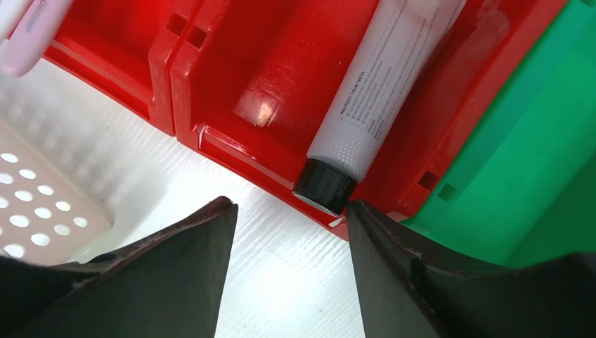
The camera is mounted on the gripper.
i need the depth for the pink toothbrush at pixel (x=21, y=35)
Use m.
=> about 0.151 m
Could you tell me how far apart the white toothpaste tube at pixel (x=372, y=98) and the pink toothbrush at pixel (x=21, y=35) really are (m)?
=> about 0.176 m
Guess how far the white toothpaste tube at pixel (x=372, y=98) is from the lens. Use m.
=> about 0.135 m
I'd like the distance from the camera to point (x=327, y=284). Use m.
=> about 0.225 m
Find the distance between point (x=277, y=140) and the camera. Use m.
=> about 0.198 m
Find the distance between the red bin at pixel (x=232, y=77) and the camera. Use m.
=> about 0.169 m
